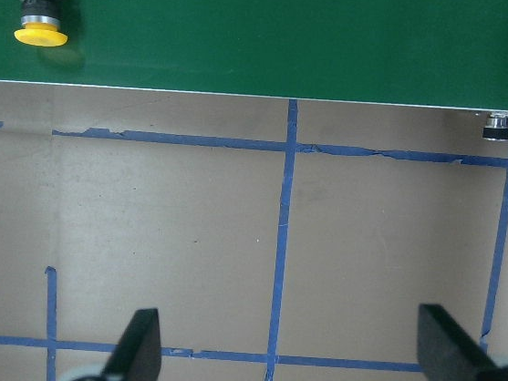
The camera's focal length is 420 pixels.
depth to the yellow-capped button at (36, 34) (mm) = 340
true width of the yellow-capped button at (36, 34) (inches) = 0.7
